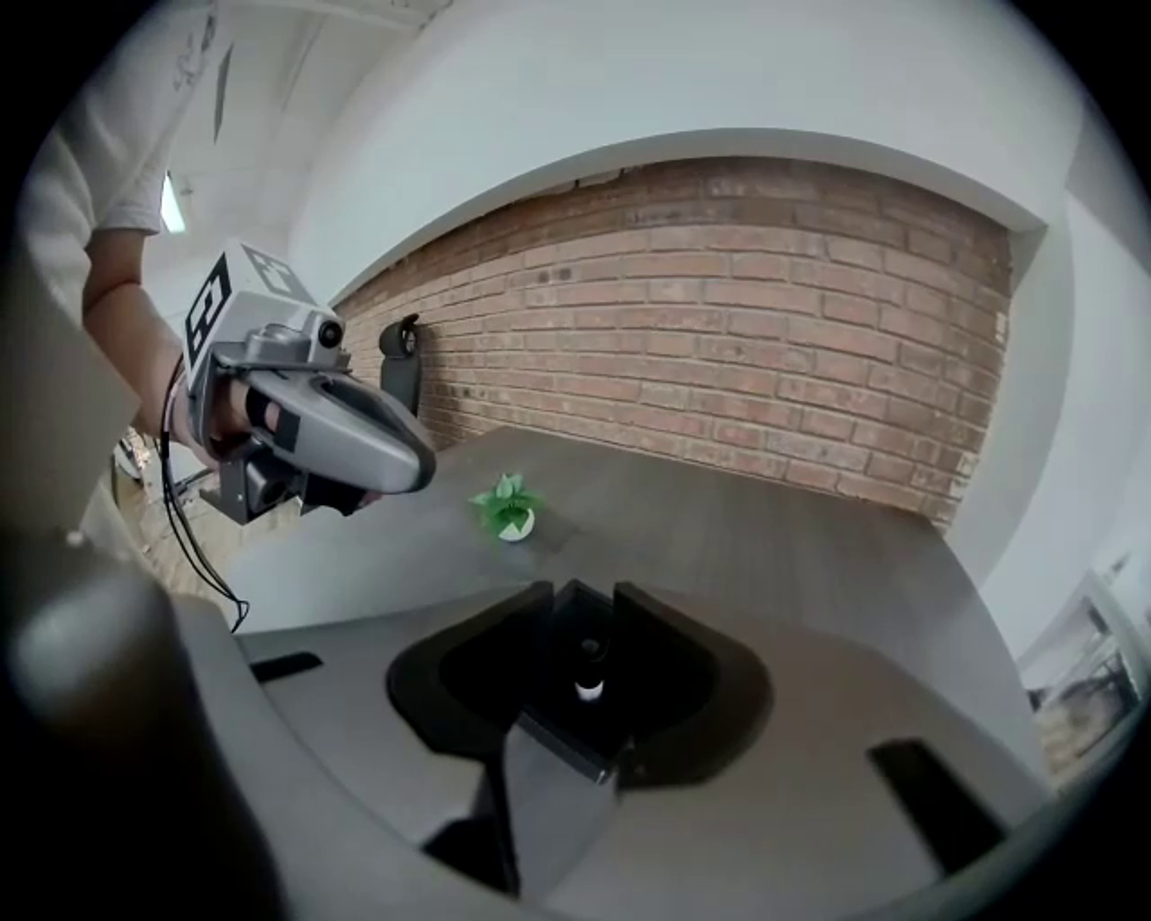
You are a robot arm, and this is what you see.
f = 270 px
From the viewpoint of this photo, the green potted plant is 369 mm away.
